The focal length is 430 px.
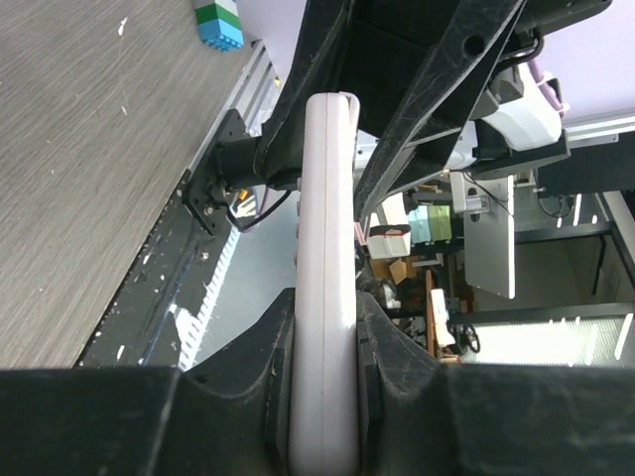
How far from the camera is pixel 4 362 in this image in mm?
291

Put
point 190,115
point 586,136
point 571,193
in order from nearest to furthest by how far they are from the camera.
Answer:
point 190,115, point 586,136, point 571,193

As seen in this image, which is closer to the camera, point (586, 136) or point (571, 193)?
point (586, 136)

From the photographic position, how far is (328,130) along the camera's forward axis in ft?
0.473

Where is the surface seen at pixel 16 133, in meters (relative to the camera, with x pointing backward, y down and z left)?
(-0.318, -0.077, 0.220)

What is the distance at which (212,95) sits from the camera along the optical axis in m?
0.585

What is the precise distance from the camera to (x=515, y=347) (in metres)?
3.874

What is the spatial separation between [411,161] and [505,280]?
0.915 meters

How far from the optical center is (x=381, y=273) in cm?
462.9

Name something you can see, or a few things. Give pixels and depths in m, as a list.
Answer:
- remote (325,198): 0.129 m

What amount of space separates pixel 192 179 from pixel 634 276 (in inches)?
182.06

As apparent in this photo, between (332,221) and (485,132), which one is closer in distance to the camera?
(332,221)

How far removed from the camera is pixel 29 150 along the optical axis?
326mm

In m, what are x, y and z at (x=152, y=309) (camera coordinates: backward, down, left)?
(-0.428, 0.071, 0.163)

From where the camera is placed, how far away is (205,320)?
0.506 metres

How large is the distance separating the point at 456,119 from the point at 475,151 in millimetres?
359

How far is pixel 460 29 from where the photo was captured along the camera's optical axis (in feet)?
0.536

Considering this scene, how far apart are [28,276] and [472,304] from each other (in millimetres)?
4536
